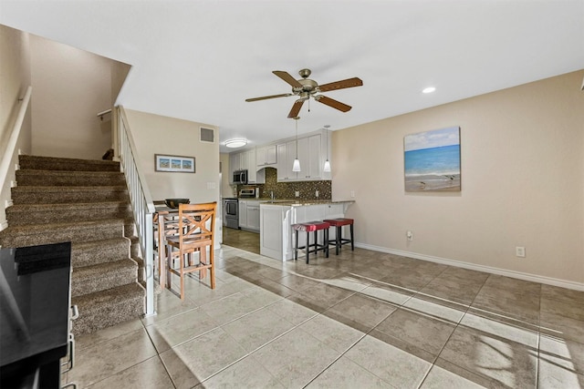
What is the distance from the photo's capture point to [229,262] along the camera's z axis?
399 centimetres

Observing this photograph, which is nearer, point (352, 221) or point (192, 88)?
point (192, 88)

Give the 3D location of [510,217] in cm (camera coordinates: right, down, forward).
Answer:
(287, 30, 322)

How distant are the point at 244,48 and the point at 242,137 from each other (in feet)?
12.0

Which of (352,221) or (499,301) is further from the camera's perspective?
(352,221)

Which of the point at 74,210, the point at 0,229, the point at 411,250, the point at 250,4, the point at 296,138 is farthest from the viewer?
the point at 296,138

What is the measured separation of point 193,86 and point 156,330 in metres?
2.72

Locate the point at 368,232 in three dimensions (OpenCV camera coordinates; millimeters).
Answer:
(1493, 751, 4809)

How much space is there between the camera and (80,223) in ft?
8.40

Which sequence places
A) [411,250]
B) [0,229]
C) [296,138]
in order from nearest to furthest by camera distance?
[0,229] < [411,250] < [296,138]

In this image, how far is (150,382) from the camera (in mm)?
1527

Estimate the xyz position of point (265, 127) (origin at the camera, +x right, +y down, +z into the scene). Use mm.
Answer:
(-538, -1379, 5078)

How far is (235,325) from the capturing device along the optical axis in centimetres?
216

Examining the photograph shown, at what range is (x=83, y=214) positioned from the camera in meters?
2.79

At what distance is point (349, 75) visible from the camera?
9.20 ft

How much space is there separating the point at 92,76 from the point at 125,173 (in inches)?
118

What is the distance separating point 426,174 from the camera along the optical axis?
3936 millimetres

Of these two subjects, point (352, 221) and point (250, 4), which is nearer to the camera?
point (250, 4)

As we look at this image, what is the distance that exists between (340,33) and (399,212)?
3.18 metres

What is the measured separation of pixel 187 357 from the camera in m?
1.75

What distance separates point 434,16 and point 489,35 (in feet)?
2.16

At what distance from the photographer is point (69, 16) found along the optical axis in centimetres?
191

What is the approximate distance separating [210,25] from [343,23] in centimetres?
108
